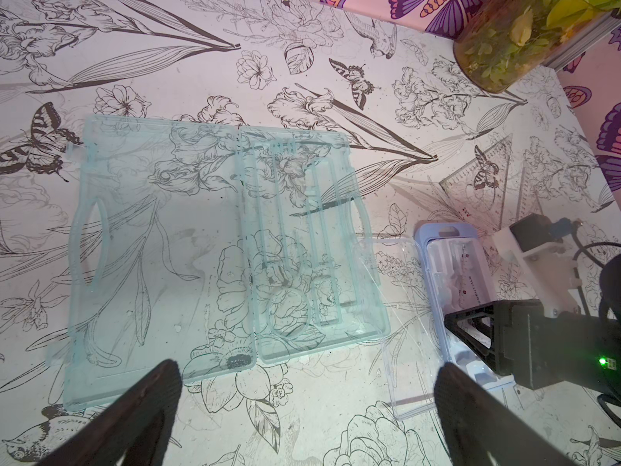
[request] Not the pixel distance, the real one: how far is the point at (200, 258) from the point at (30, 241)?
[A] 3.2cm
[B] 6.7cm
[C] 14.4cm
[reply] C
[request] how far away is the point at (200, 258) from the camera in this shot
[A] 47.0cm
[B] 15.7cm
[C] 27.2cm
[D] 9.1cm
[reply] C
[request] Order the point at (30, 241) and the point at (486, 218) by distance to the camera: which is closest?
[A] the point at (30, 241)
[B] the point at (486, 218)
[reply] A
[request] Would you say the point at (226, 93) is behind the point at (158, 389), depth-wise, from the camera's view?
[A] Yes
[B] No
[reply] A
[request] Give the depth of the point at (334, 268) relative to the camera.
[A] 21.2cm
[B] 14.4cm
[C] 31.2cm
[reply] C
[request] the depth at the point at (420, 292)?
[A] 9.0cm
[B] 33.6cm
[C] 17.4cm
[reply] B
